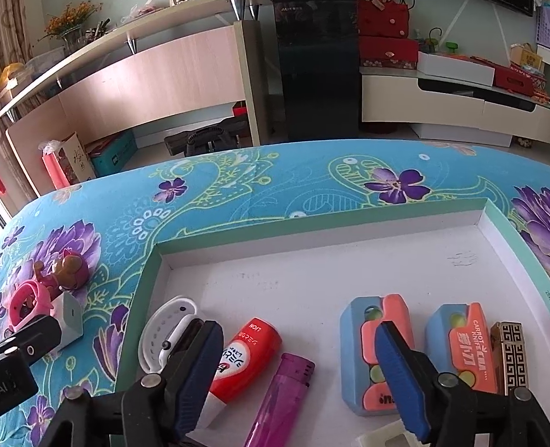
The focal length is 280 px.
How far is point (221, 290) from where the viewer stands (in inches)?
7.87

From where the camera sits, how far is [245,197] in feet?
0.90

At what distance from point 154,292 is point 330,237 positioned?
143 mm

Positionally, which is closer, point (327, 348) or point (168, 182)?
point (327, 348)

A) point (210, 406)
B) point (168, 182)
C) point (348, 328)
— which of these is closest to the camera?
point (210, 406)

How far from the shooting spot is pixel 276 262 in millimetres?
212

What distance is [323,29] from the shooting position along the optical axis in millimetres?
881

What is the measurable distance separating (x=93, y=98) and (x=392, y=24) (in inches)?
62.50

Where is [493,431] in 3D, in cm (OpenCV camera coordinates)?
(6.3, 5.9, 4.3)

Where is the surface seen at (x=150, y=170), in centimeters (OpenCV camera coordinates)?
(-17.5, -7.8, 36.0)

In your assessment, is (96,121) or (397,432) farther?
(96,121)

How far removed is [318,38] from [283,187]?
957 mm

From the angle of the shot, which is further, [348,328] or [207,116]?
[207,116]

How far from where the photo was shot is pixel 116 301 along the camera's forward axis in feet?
0.68

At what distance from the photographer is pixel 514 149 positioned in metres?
1.15

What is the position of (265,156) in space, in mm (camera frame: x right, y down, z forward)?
(-12, -80, 326)

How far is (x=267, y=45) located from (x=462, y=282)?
1.38 m

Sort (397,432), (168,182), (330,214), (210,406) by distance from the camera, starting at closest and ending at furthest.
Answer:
(397,432) → (210,406) → (330,214) → (168,182)

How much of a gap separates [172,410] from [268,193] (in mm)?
230

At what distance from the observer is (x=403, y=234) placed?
21.2 cm

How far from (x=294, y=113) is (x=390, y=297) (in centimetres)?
112.6

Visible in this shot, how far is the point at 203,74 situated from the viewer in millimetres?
1180

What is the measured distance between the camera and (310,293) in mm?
186
